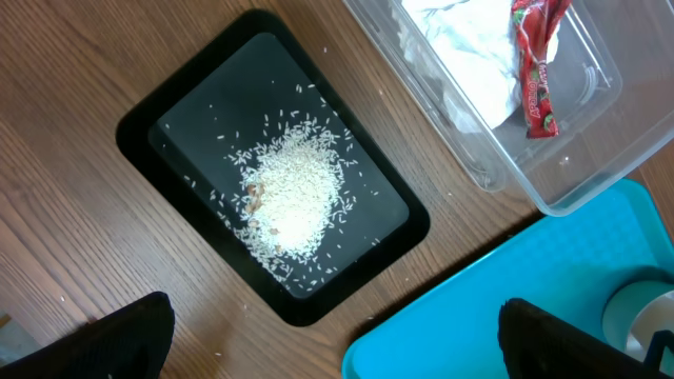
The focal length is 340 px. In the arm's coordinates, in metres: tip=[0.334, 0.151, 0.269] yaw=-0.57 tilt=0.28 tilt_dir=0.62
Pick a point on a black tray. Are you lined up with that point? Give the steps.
Black tray: at (244, 74)
Where the gripper would land: (310, 173)
Error right in the picture ≈ -0.065 m
Error up in the picture ≈ 0.100 m
Picture right, in the arm's axes = (cos(yaw), sin(yaw)) = (cos(-0.57), sin(-0.57)) = (0.842, -0.540)
Picture up, in the arm's axes = (-sin(yaw), cos(yaw)) = (0.540, 0.842)
Move = error right · picture right + error up · picture up = -0.065 · (0.842, -0.540) + 0.100 · (0.540, 0.842) = (-0.001, 0.119) m
Target = tip + move = (0.334, 0.151) + (-0.001, 0.119) = (0.333, 0.270) m
Distance to move = √((-0.001)² + 0.119²) = 0.119 m
Lined up (within 0.02 m)? 0.119 ≥ 0.02, so no
